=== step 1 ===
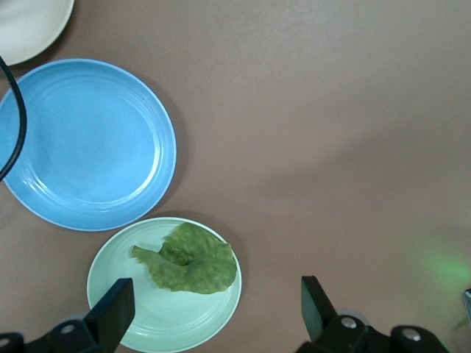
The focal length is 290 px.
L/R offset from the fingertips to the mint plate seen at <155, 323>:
103 mm to the left
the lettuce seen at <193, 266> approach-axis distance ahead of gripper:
212 mm
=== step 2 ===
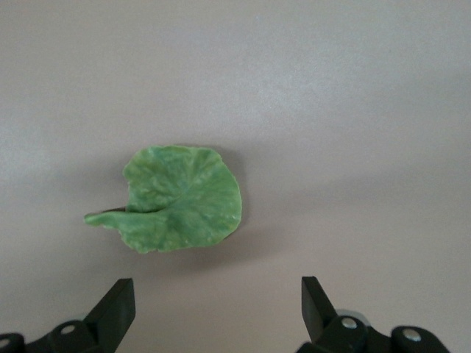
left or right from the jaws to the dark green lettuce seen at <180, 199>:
Left
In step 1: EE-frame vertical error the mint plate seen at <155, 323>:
175 mm down
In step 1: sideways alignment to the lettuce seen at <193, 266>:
46 mm to the left
